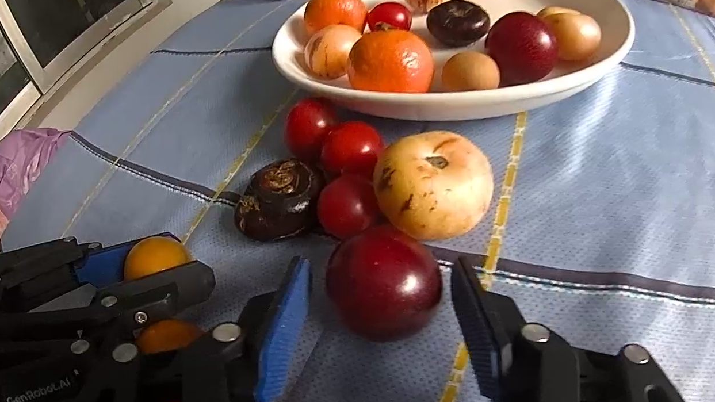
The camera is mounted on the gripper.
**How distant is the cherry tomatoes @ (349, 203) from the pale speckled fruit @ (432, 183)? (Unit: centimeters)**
Approximately 3.8 cm.

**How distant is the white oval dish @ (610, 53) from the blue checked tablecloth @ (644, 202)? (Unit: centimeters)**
Approximately 8.4 cm.

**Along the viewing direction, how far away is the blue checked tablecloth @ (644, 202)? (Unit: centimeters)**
Approximately 12.9 cm.

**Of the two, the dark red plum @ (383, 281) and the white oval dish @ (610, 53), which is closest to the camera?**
The dark red plum.

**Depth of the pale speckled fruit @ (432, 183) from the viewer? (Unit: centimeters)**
Approximately 12.1 cm.

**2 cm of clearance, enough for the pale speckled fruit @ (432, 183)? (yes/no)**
No.

